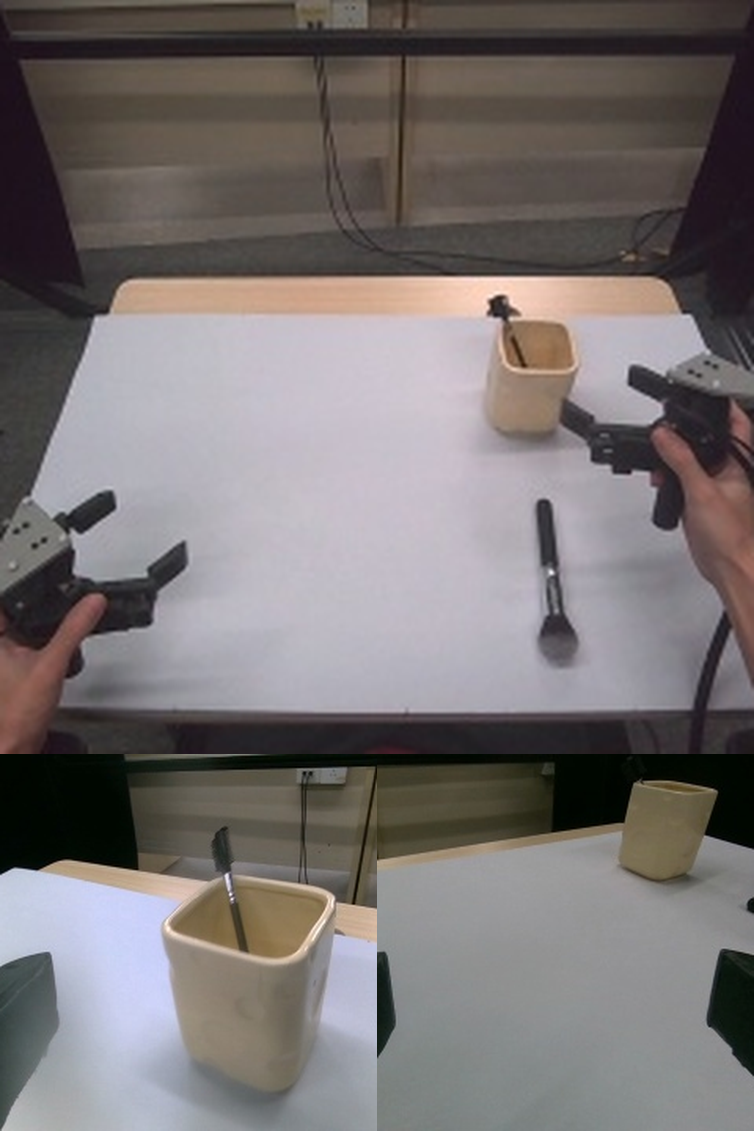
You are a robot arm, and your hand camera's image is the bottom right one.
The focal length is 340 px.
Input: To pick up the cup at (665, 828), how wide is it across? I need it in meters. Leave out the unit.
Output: 0.097
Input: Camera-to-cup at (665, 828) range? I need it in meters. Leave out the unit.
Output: 0.403
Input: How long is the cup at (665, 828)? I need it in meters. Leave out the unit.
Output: 0.137
